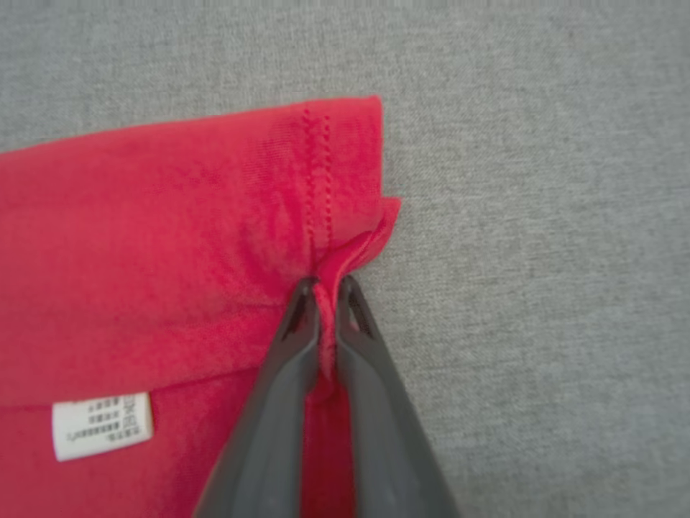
white care label pixel: (102, 424)
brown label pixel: can't see any brown label
